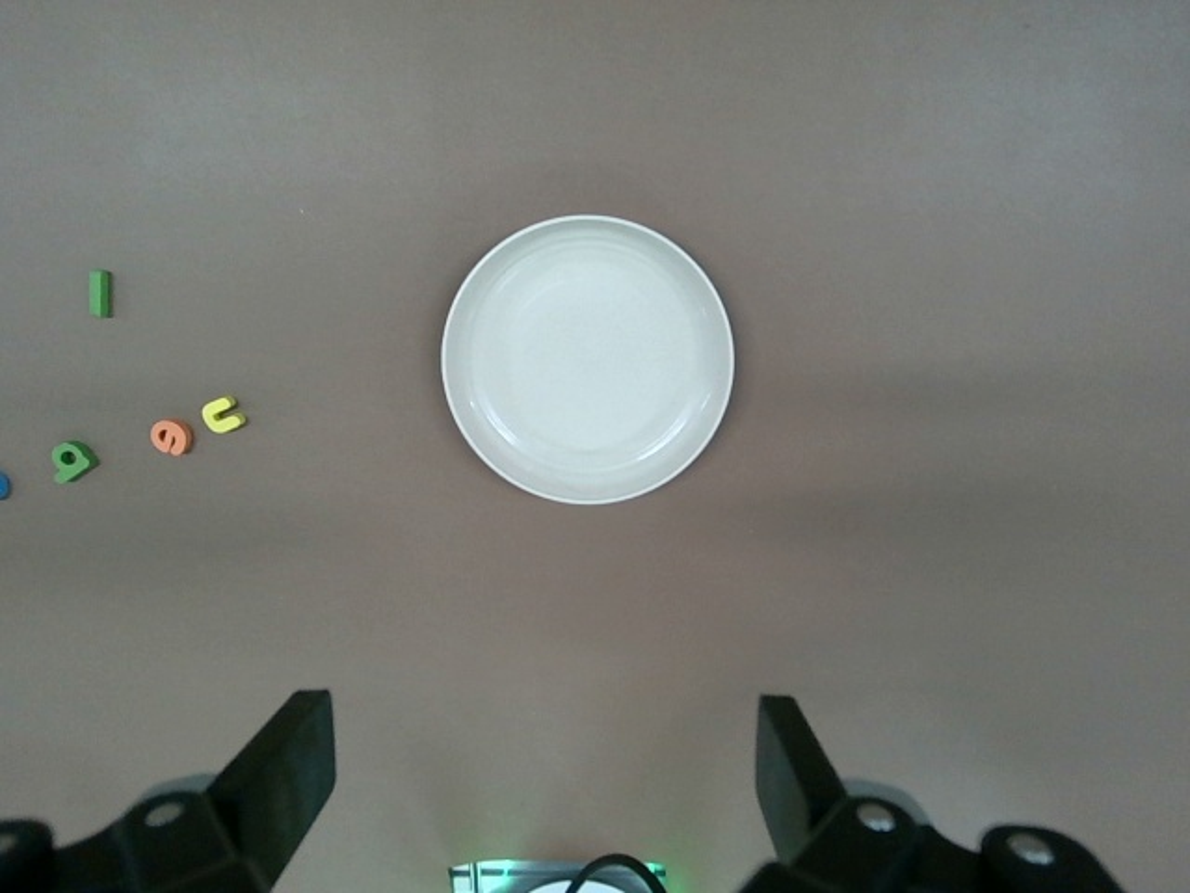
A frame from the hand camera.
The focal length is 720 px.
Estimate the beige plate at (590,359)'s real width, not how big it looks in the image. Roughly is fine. 20 cm
